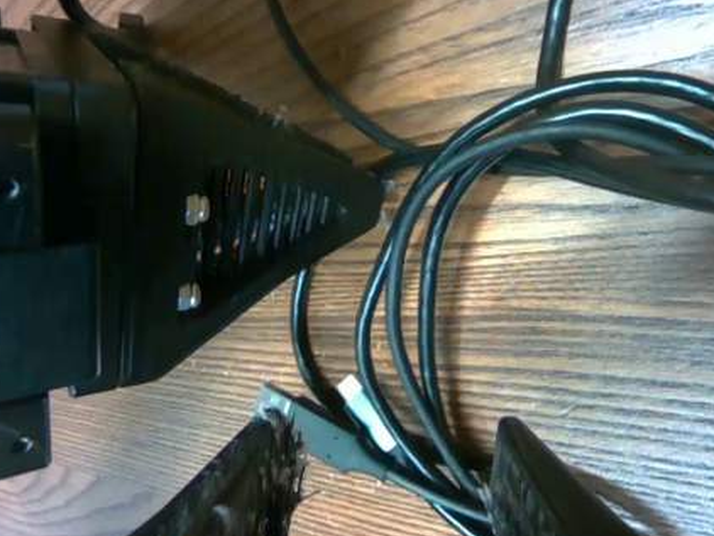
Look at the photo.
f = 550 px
Prompt: Looking at the gripper, is the silvery plug at (359,413) off to its left or its right?
A. left
B. right
Response: A

Prompt: After going 3cm forward, am I still short of the silvery plug at (359,413)?
A. Yes
B. No
Response: A

